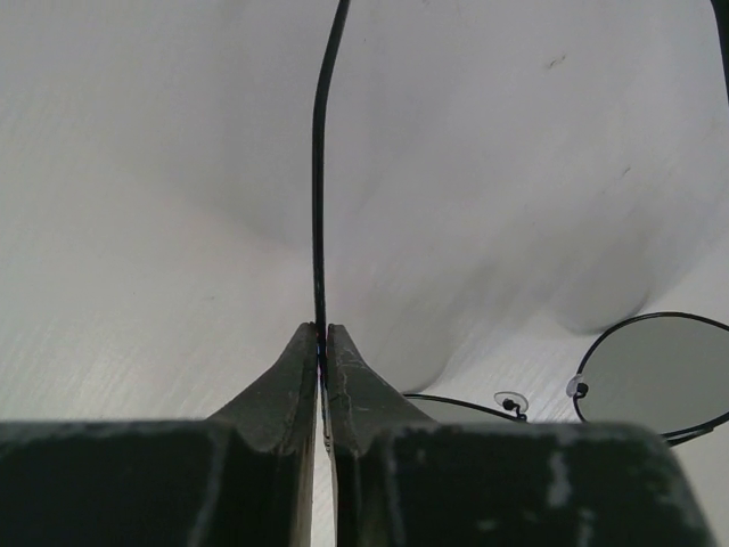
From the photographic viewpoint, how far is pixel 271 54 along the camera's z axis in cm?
15.3

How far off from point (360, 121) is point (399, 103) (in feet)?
0.046

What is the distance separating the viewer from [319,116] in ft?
0.526

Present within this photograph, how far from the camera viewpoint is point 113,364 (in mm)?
170

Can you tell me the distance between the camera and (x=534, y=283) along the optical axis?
0.612 feet

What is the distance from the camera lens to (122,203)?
0.515 feet

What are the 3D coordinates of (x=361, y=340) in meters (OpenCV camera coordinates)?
(-0.001, 0.025, 0.182)

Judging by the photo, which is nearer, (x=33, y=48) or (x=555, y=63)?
(x=33, y=48)

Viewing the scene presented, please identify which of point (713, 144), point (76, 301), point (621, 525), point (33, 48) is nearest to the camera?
point (621, 525)

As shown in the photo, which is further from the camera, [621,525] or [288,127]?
[288,127]

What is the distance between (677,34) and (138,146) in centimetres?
18.2

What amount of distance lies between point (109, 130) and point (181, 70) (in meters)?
0.030

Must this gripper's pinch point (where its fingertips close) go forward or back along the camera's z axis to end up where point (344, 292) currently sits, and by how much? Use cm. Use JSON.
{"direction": "forward", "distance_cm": 2.8}

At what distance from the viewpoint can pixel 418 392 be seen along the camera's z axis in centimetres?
19.1

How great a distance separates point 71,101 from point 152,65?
2.8 cm

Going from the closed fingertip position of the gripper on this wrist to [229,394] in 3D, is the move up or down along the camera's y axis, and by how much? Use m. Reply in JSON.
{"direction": "down", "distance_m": 0.027}

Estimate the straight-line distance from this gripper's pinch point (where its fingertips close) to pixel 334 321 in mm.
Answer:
30

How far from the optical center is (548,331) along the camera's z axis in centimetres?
19.3

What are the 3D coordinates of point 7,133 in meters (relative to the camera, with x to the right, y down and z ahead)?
(-0.113, -0.044, 0.146)

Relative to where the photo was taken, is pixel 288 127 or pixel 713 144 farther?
pixel 713 144

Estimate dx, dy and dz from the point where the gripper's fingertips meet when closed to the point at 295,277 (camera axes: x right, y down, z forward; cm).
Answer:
(-1.1, -1.7, 2.4)

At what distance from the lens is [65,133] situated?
0.149 m

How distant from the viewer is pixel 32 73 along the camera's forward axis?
0.470 ft

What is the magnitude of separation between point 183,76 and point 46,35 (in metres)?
0.042

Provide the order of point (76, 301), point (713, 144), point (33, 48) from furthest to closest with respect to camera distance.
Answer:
point (713, 144) > point (76, 301) > point (33, 48)

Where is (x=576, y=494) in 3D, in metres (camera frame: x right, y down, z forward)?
(0.013, 0.014, 0.031)

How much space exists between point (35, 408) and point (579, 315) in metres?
0.206
